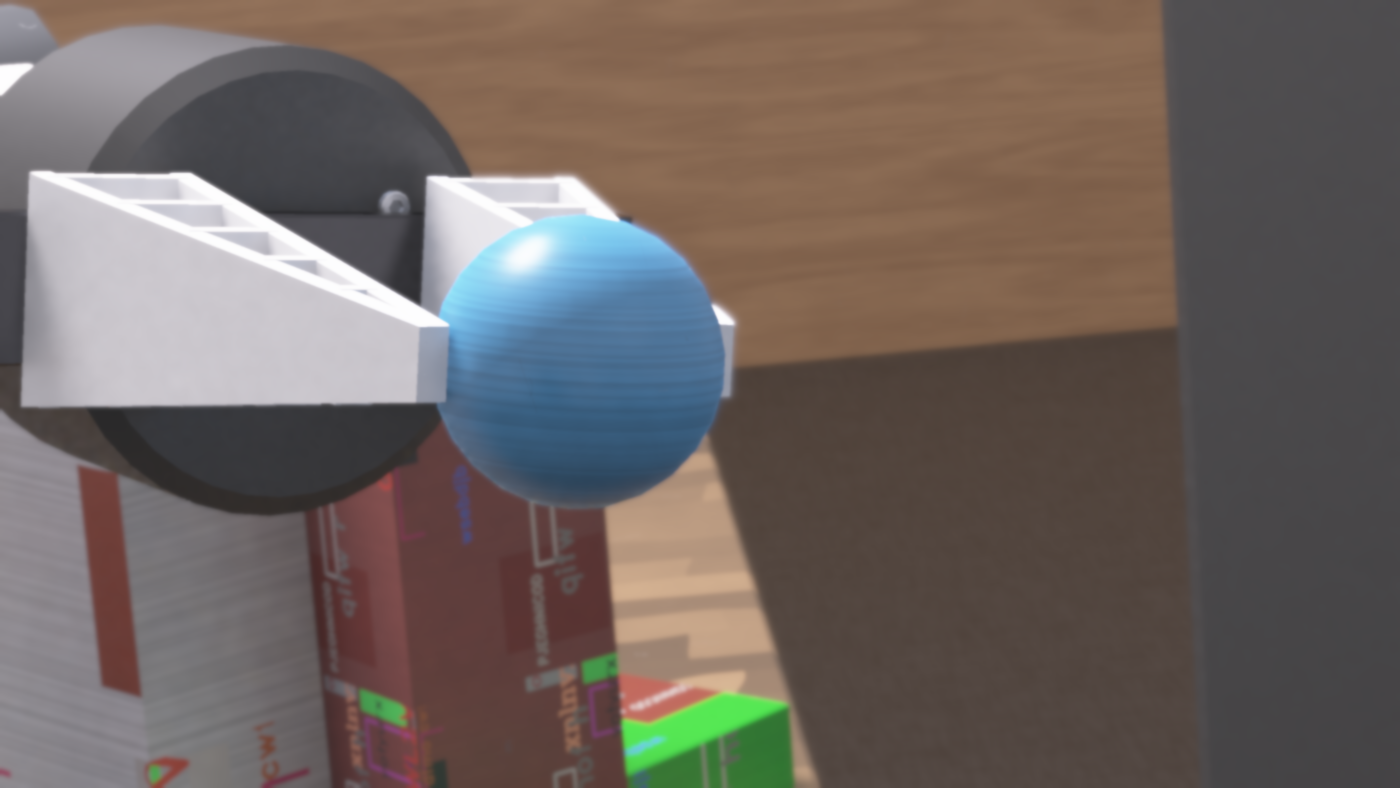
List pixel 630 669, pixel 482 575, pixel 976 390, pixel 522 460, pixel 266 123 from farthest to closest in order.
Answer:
pixel 976 390 > pixel 630 669 > pixel 482 575 > pixel 266 123 > pixel 522 460

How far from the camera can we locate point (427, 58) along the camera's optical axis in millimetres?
4585

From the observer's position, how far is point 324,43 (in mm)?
4571

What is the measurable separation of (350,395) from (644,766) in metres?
0.623

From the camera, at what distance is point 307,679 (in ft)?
3.662

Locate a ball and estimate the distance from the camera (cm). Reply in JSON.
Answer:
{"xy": [580, 362], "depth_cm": 56.7}

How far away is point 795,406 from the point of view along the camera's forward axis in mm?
4494

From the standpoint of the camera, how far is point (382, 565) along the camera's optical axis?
42.84 inches

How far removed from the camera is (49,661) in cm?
111.0

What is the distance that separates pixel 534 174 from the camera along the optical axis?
4623 mm

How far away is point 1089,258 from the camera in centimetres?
469.9

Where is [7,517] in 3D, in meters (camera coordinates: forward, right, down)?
(1.110, -0.177, 0.032)

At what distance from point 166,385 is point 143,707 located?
477 millimetres

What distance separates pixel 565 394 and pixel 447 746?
0.540 metres

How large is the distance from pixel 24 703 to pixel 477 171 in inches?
138.13

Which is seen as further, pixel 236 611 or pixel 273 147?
pixel 236 611

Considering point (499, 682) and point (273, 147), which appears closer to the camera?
point (273, 147)

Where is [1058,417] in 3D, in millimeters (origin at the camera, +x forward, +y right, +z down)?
(4364, 361, 24)
